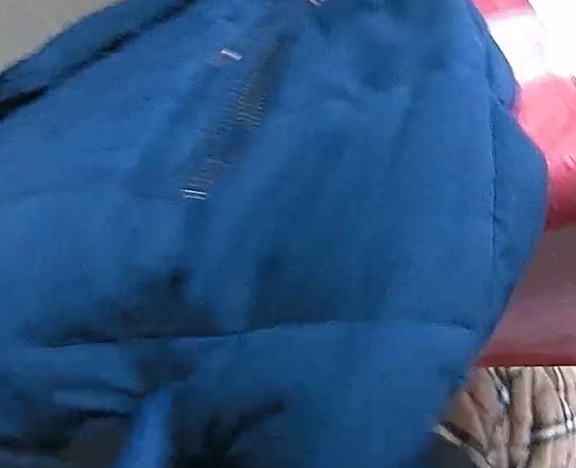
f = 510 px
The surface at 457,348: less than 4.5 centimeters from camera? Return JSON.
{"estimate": false}
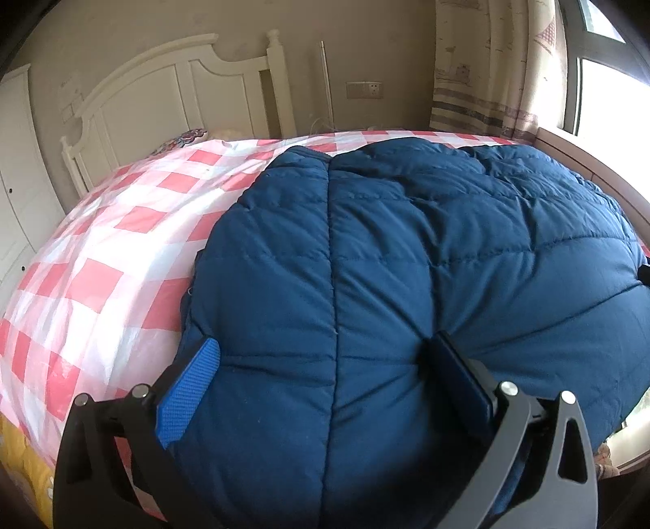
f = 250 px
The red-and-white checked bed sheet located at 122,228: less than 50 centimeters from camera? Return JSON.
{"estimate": true}
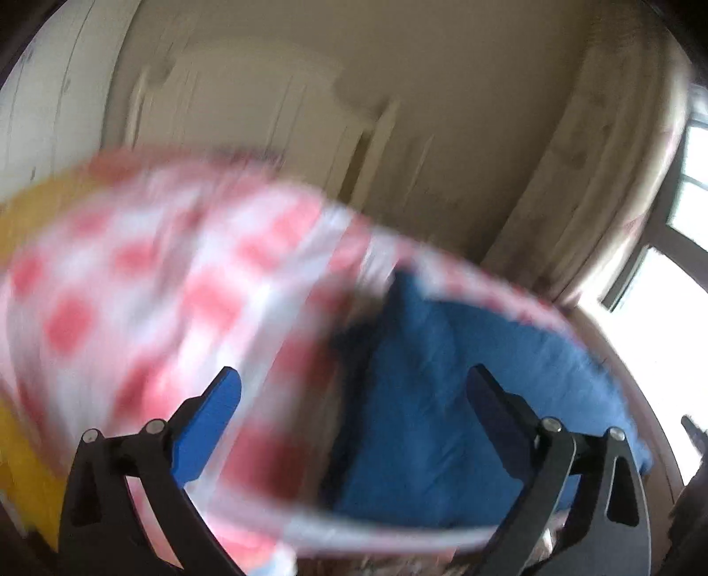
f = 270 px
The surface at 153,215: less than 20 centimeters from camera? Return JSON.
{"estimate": false}
